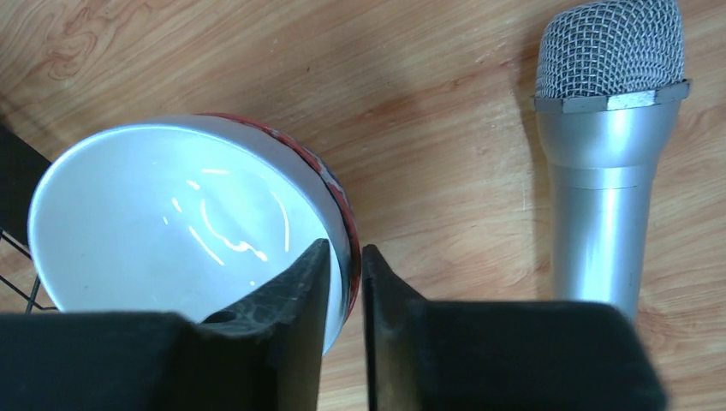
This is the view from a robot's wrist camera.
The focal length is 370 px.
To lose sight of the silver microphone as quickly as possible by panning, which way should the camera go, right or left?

left

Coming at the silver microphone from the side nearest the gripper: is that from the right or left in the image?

left

